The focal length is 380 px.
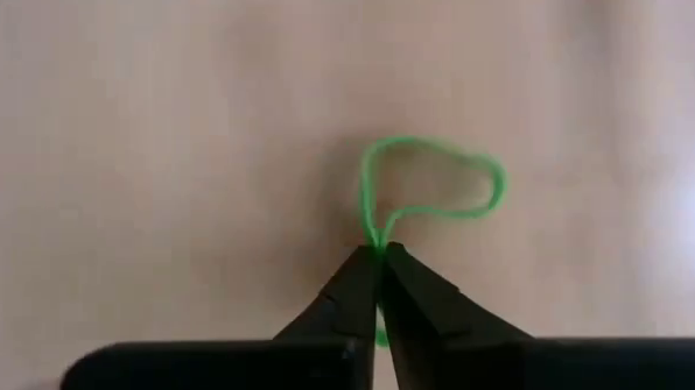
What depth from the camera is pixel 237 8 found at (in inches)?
4.46

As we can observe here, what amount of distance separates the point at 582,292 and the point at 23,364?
6.90 inches

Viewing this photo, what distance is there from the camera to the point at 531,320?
121 mm

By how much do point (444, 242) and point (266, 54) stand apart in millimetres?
80

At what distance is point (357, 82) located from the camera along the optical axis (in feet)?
0.38

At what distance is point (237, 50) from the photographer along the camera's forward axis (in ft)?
0.37

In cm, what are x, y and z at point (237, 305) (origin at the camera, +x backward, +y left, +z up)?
(-11.6, 3.4, -3.4)

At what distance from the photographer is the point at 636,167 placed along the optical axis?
0.400ft

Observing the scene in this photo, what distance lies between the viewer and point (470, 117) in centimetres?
11.8

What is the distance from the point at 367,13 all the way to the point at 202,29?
1.97 inches

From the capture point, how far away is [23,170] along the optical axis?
0.11 m

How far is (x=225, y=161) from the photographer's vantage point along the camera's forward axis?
0.11m

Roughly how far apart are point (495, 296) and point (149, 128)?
11.8cm

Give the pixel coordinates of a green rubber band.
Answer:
[433, 178]

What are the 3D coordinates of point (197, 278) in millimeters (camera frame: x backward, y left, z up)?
(-115, 46, -26)
